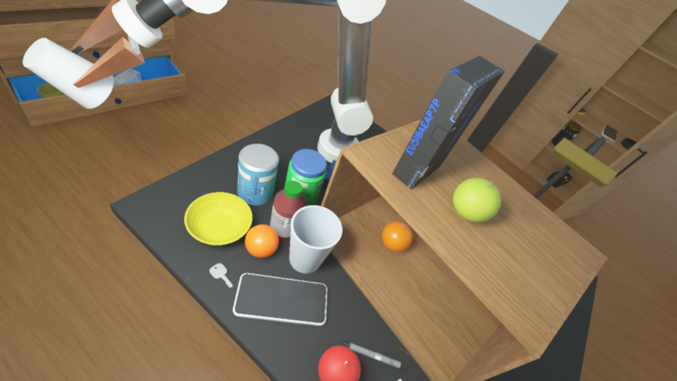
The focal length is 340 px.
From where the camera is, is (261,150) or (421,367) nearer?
(421,367)

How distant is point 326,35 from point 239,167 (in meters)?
2.345

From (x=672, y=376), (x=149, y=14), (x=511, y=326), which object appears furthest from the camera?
(x=672, y=376)

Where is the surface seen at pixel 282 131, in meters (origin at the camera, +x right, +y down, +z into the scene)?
(-0.142, -0.150, 0.863)

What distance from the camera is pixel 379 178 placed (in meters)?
0.504

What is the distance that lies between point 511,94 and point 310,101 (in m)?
1.089

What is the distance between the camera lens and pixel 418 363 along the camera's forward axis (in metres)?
0.568

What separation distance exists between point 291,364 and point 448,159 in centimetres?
42.1

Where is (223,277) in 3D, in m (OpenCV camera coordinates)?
(-0.198, 0.150, 0.578)

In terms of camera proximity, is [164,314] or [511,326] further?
[164,314]

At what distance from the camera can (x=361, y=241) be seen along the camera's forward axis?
2.284 ft

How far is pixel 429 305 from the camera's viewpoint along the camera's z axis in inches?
25.19

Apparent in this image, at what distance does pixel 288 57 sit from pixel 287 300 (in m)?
2.050

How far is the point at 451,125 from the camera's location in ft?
1.360

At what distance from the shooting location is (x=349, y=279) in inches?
25.19

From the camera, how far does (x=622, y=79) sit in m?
1.761

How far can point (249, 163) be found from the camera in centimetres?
61.7
